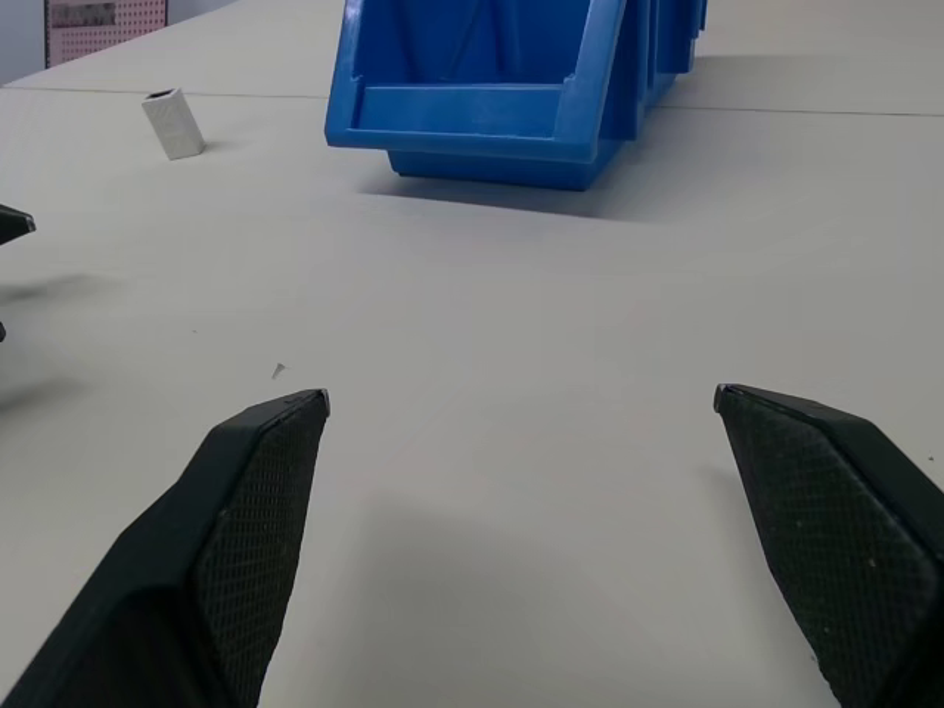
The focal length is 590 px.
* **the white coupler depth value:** 13 inches
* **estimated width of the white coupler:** 1 inch
